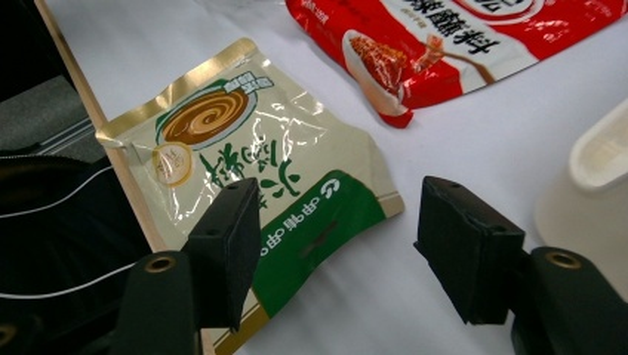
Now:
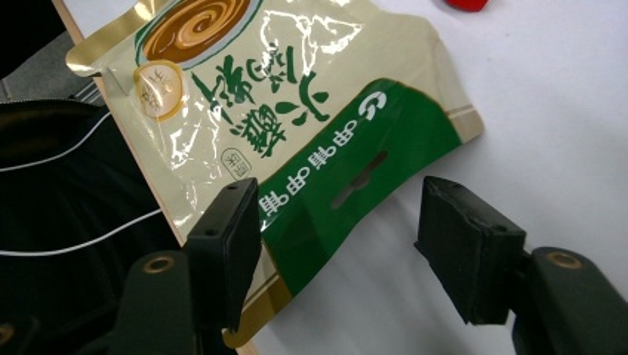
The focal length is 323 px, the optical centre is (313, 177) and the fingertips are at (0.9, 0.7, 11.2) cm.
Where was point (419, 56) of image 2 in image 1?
[362, 158]
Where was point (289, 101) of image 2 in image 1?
[271, 179]
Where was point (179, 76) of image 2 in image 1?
[190, 155]
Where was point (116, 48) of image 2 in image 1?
[137, 127]
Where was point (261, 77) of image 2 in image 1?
[251, 160]
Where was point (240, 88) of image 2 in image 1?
[235, 167]
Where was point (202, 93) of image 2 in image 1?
[206, 169]
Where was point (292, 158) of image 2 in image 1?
[271, 221]
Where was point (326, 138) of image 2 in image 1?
[297, 208]
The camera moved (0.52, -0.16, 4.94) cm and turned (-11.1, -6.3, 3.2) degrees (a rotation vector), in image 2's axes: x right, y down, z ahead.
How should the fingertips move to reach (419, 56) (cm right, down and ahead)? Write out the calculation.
In image 1: (362, 158)
Lens distortion: small
With the camera's turn undone = (362, 158) rotated by (11.1, 6.3, -3.2) degrees = (398, 88)
Shift in y = 88 - 56 = 32 px
Pixels from centre = 88 - 177 = -89 px
Depth = (focal length × move down - pixels from centre × move ahead) / shift = (323 × (-0.16) - (-89) × 4.94) / 32 = (-51.68 - (-439.66)) / 32 = 387.98 / 32 = 12.1 cm
Right of the camera = (x - centre x) × depth / focal length = (419 - 313) × 12.1 / 323 = 4.0 cm
Down from the camera = (y - centre y) × depth / focal length = (56 - 177) × 12.1 / 323 = -4.5 cm
Offset = (right, down, depth) - fingertips = (4.0, -4.5, 12.1) - (0.9, 0.7, 11.2) = (3.1, -5.2, 0.9) cm
Between the fingers? no
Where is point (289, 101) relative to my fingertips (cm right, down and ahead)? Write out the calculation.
In image 1: (271, 179)
Lens distortion: small, but the shift is too small to rely on once the turn is undone
Estimated depth ≈ 14.0 cm
Right of the camera = (x - centre x) × depth / focal length = (289 - 313) × 14.0 / 323 = -1.0 cm
Down from the camera = (y - centre y) × depth / focal length = (101 - 177) × 14.0 / 323 = -3.3 cm
Offset = (right, down, depth) - fingertips = (-1.0, -3.3, 14.0) - (0.9, 0.7, 11.2) = (-1.9, -4.0, 2.8) cm
Between the fingers? no
